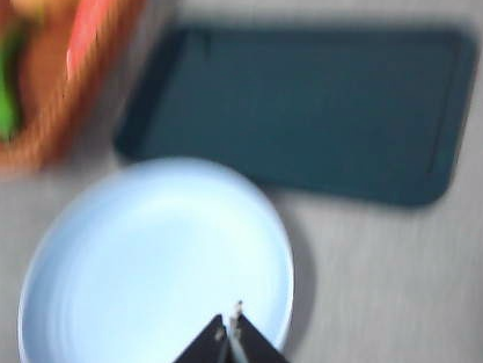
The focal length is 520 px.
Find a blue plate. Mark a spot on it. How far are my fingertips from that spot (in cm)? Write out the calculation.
Where the fingertips would meet: pixel (233, 352), depth ≈ 12.3 cm
Blue plate: pixel (139, 275), depth ≈ 39.1 cm
Forward = object depth − fingertip depth = 39.1 − 12.3 = 26.8 cm
Right of the fingertips ≈ -6.8 cm
Down from the fingertips ≈ 0.7 cm
Distance = √(forward² + right² + down²) = √(26.8² + (-6.8)² + 0.7²) = 27.7 cm
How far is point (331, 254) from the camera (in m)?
0.354
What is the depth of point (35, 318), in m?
0.394
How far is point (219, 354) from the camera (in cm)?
10.6
